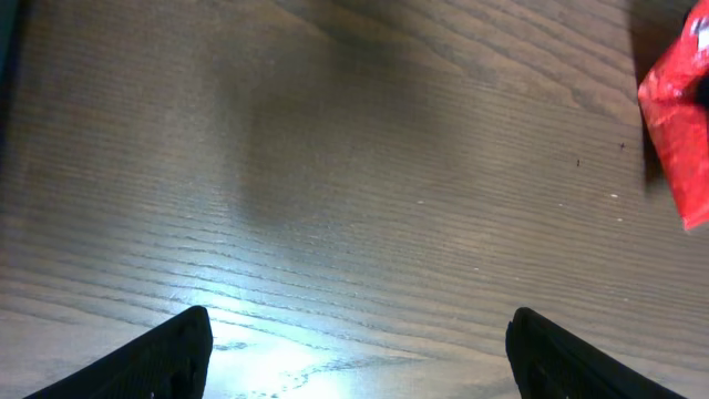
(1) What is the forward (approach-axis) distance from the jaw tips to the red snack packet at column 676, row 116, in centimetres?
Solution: About 16.4 centimetres, forward only.
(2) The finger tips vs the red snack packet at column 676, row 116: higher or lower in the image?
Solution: In the image, the finger tips appear lower than the red snack packet at column 676, row 116.
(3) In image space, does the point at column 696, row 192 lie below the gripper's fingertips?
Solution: No.
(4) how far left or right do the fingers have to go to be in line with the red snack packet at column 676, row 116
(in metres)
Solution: I'd say 0.211 metres to the right.
